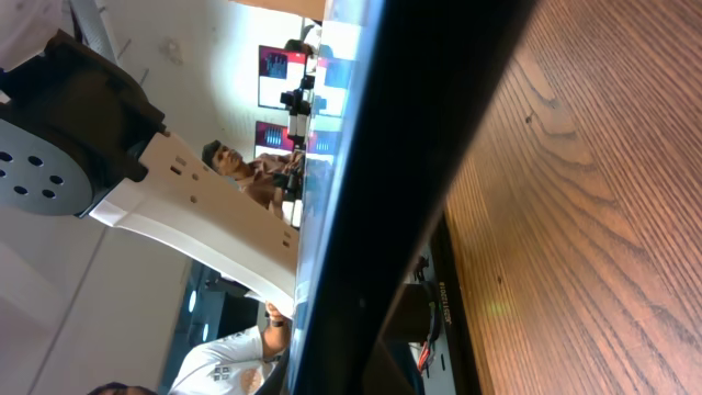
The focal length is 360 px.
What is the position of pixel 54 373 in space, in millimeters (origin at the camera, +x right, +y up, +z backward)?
(-2640, -1595, -3171)

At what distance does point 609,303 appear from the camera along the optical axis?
21.4 cm

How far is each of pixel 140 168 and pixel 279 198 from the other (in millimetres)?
1669

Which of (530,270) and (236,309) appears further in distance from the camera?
(236,309)

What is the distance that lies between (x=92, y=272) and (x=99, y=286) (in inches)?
6.90

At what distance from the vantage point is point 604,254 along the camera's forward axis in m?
0.221

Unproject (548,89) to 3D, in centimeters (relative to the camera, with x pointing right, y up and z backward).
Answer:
(16.4, 8.7, -29.0)

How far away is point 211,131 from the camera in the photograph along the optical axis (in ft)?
13.327

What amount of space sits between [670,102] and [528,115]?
4.78 inches

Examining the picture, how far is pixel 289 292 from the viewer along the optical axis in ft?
0.970

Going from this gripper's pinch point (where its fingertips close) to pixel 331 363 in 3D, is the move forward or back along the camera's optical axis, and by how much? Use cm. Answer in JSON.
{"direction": "back", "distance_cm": 3.8}

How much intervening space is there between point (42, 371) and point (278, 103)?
3.151 meters

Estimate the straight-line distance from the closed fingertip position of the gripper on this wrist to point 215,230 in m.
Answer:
0.193

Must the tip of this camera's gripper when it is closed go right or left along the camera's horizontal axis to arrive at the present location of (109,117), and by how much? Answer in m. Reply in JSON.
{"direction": "left", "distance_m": 0.147}

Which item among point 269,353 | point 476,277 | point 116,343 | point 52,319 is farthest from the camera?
point 116,343

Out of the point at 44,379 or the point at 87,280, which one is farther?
the point at 87,280

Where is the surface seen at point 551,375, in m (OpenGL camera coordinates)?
(0.144, -0.128, -0.251)

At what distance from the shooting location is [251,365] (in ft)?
3.786

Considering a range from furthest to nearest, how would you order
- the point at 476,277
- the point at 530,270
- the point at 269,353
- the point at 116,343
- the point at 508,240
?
the point at 116,343 > the point at 269,353 > the point at 476,277 > the point at 508,240 > the point at 530,270

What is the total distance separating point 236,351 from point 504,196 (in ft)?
3.691

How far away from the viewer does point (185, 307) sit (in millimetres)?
4001

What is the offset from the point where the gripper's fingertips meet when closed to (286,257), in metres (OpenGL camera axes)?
(-0.050, -0.016, -0.199)

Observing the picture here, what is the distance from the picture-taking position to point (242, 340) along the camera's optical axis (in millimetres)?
1221

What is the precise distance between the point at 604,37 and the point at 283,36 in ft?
12.387

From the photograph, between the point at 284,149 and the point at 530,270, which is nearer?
the point at 530,270

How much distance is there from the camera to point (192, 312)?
4022mm

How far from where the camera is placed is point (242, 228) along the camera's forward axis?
27.5 cm
